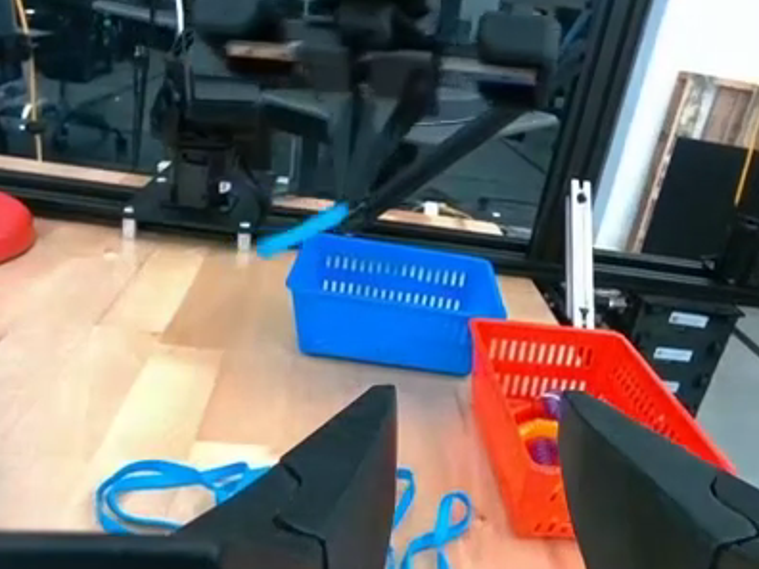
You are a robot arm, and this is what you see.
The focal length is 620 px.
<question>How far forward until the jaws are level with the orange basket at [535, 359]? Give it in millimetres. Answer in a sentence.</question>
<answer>Along the tool axis, the orange basket sits beyond the tool tip by 296 mm.</answer>
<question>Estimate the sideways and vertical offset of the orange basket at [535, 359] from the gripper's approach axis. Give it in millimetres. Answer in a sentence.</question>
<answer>Aligning the claw with the orange basket at [535, 359] in the gripper frame takes 72 mm right and 127 mm down.</answer>
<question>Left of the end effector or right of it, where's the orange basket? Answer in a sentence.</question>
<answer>To center on the orange basket, the arm must translate right.</answer>
